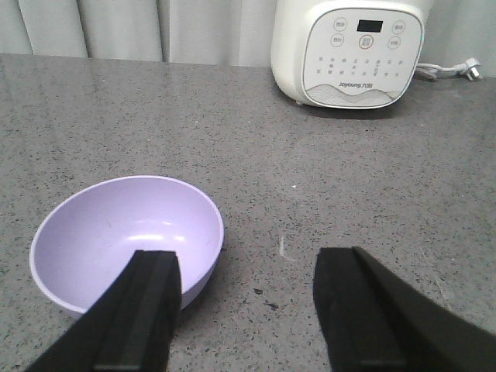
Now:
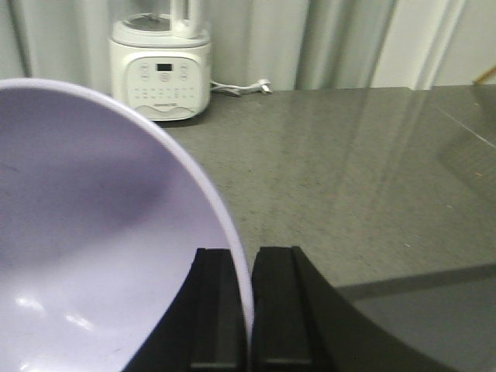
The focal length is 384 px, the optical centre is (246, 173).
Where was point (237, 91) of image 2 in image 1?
[434, 74]
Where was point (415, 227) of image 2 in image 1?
out of view
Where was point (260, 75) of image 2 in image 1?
[465, 53]
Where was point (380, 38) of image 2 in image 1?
out of view
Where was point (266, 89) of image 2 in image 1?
[475, 73]
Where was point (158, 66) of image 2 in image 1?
[361, 23]
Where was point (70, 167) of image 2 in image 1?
out of view
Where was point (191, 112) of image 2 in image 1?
[390, 99]
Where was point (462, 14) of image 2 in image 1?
out of view
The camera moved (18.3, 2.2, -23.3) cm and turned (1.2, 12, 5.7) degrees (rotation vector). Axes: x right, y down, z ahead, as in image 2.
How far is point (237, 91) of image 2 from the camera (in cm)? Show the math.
In image 1: (434, 74)
Lens distortion: small
With the camera's turn undone = (434, 74) rotated by (-1.2, -12, -5.7) degrees = (333, 76)
Disparity in x = 333 - 237 = 96 px
Pixels from centre = 333 - 246 = 87 px
Depth = (focal length × move right - pixels from centre × move ahead) / disparity = (384 × 18.3 - 87 × (-23.3)) / 96 = (7027.2 - (-2027.1)) / 96 = 9054.3 / 96 = 94.3 cm
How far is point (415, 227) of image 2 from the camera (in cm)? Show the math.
In image 1: out of view, so can't triangulate
Depth ≈ 61.9 cm
